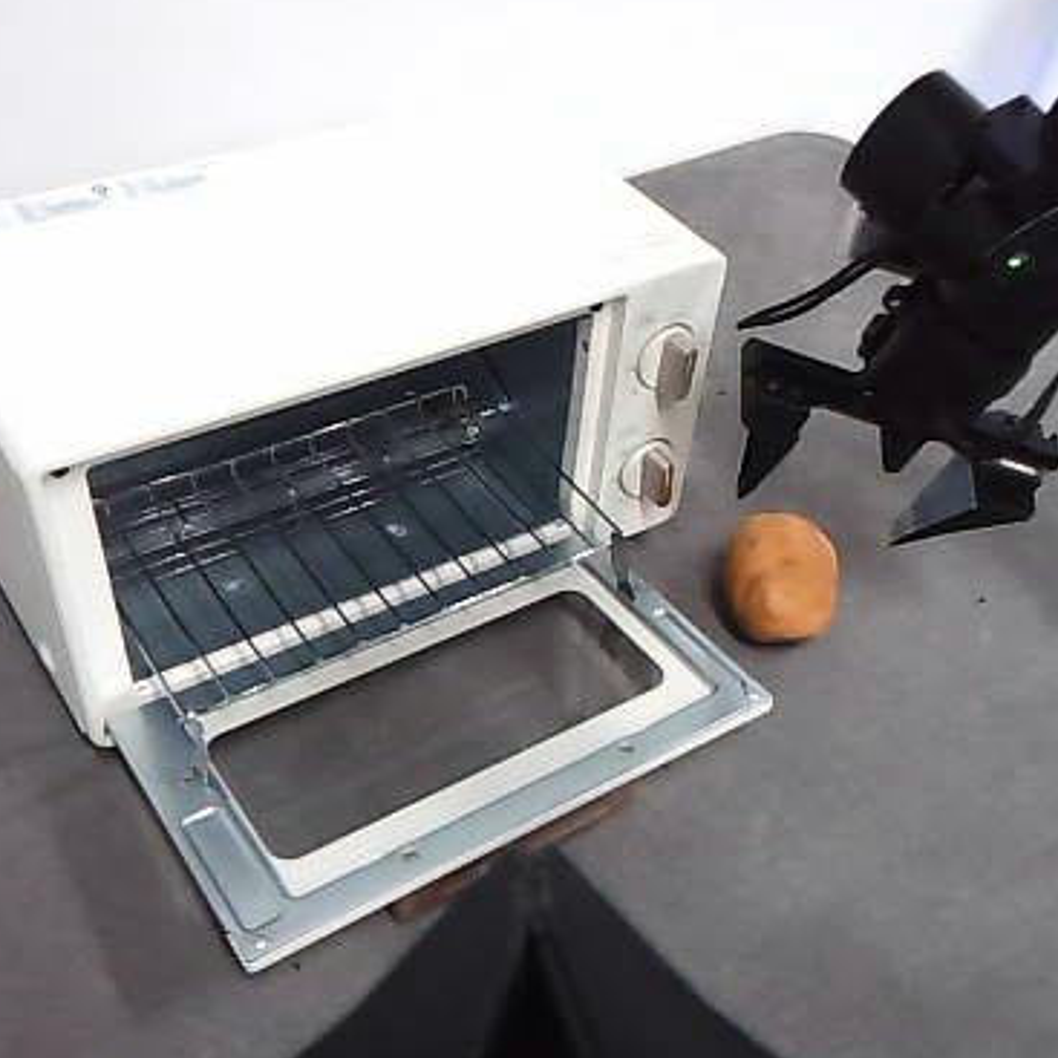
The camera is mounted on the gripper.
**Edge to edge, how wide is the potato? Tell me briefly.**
It's about 7 centimetres across.

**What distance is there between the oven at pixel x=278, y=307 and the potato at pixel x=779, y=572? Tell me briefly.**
That's roughly 30 centimetres.

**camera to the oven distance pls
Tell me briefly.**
It's roughly 59 centimetres from the lens.

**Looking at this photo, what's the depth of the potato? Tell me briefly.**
Its depth is about 72 centimetres.

